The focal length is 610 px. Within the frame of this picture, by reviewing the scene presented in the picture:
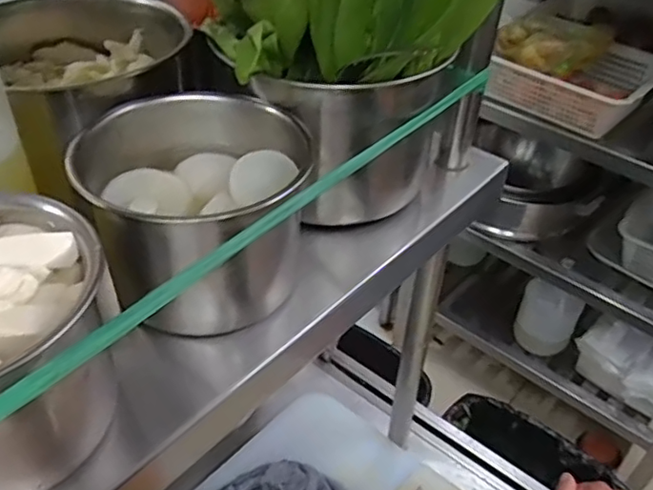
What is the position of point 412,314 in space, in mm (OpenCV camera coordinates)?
(86, 70, 611)

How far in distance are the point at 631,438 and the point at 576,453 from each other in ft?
1.654

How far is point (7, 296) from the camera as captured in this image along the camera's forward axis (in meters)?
0.236

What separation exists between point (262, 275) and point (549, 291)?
1400 mm

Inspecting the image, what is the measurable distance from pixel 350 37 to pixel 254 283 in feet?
0.486

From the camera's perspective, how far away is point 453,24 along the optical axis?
347 mm

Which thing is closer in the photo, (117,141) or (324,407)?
(117,141)

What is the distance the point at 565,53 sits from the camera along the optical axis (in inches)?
48.87

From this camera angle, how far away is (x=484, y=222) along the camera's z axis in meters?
1.532

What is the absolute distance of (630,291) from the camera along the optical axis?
4.722 feet

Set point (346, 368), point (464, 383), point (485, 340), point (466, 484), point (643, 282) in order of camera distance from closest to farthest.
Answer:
point (466, 484) → point (346, 368) → point (643, 282) → point (485, 340) → point (464, 383)

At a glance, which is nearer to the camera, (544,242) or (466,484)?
(466,484)

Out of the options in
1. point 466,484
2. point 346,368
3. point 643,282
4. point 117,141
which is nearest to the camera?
point 117,141

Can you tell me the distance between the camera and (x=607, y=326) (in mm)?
1536

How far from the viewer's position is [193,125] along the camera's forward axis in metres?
0.352

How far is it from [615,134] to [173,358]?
110.0cm

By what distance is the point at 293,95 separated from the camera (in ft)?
1.199

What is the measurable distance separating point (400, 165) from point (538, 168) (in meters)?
1.419

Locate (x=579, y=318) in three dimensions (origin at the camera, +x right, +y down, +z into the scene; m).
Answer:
(0.653, 0.191, 1.564)

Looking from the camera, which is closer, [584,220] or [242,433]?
[242,433]

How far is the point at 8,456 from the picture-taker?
26.2 centimetres

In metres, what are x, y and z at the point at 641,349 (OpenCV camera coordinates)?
(0.780, 0.259, 1.494)

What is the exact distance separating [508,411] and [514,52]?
745mm
